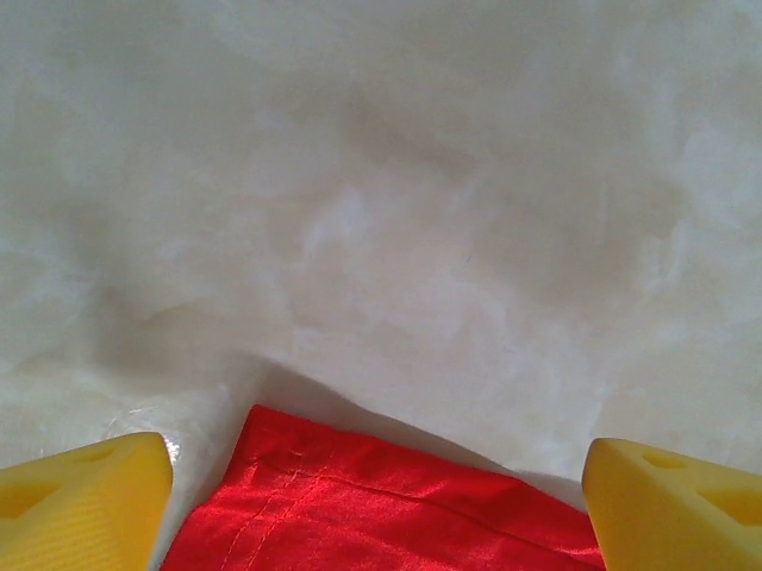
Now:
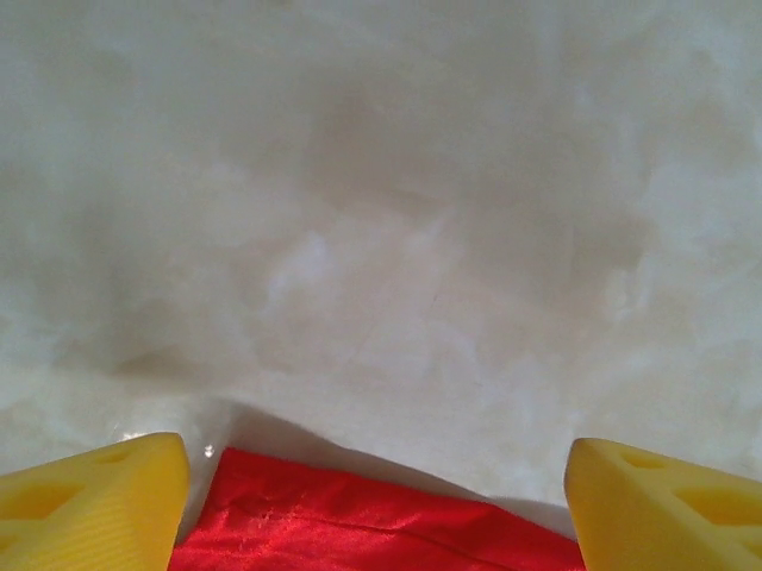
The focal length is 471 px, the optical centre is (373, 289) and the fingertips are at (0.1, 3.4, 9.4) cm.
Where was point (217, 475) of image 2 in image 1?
[245, 429]
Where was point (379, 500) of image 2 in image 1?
[405, 466]
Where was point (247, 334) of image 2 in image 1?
[280, 288]
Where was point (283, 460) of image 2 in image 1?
[310, 420]
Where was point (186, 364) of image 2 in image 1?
[217, 318]
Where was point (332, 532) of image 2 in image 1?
[358, 497]
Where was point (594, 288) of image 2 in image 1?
[627, 256]
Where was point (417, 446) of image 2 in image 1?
[445, 414]
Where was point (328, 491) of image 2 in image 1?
[355, 454]
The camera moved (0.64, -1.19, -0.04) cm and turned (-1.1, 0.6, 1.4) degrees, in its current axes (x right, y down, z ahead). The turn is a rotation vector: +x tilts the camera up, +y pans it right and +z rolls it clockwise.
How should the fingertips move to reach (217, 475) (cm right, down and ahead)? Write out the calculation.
Same point in image 1: (245, 429)
Lens distortion: small
With the camera's turn undone = (245, 429) rotated by (1.1, -0.6, -1.4) degrees = (244, 423)
Parallax in y = 423 - 475 = -52 px
Pixels from centre = 423 - 289 = 134 px
Depth = (focal length × move down - pixels from centre × move ahead) / parallax = (471 × (-1.19) - 134 × (-0.04)) / (-52) = (-560.49 - (-5.36)) / (-52) = -555.13 / (-52) = 10.7 cm
Right of the camera = (x - centre x) × depth / focal length = (217 - 373) × 10.7 / 471 = -3.5 cm
Down from the camera = (y - centre y) × depth / focal length = (475 - 289) × 10.7 / 471 = 4.2 cm
From the fingertips = (right, down, depth) - fingertips = (-3.5, 4.2, 10.7) - (0.1, 3.4, 9.4) = (-3.6, 0.8, 1.3) cm
Between the fingers? maybe
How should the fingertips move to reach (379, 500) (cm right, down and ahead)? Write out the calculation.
Same point in image 1: (405, 466)
Lens distortion: small
With the camera's turn undone = (405, 466) rotated by (1.1, -0.6, -1.4) degrees = (404, 455)
Parallax in y = 455 - 500 = -45 px
Pixels from centre = 455 - 289 = 166 px
Depth = (focal length × move down - pixels from centre × move ahead) / parallax = (471 × (-1.19) - 166 × (-0.04)) / (-45) = (-560.49 - (-6.64)) / (-45) = -553.85 / (-45) = 12.3 cm
Right of the camera = (x - centre x) × depth / focal length = (379 - 373) × 12.3 / 471 = 0.2 cm
Down from the camera = (y - centre y) × depth / focal length = (500 - 289) × 12.3 / 471 = 5.5 cm
From the fingertips = (right, down, depth) - fingertips = (0.2, 5.5, 12.3) - (0.1, 3.4, 9.4) = (0.1, 2.1, 2.9) cm
Between the fingers? no
